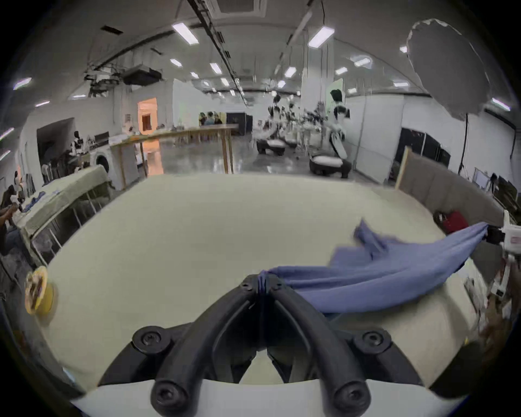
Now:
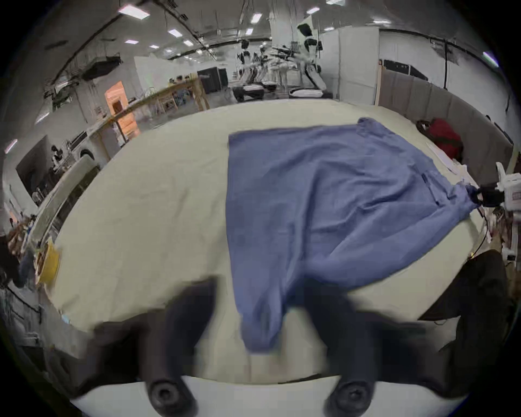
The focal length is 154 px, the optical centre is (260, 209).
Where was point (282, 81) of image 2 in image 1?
[304, 141]
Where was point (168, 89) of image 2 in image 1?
[199, 130]
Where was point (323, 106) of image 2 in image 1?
[351, 196]
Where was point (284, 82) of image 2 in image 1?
[306, 142]
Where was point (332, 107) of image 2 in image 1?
[359, 199]
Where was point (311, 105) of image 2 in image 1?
[340, 194]
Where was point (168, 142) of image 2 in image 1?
[188, 213]
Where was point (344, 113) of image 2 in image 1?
[372, 211]
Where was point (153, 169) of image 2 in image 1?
[169, 258]
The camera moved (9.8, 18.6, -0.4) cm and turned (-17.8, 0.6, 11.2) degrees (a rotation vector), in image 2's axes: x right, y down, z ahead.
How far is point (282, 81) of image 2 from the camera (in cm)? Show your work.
Match in image 1: (304, 141)
Lens distortion: too large to triangulate
Estimated depth ≈ 315.2 cm
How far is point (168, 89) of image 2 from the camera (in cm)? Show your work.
Match in image 1: (199, 130)
Lens distortion: too large to triangulate
Estimated depth ≈ 113.0 cm
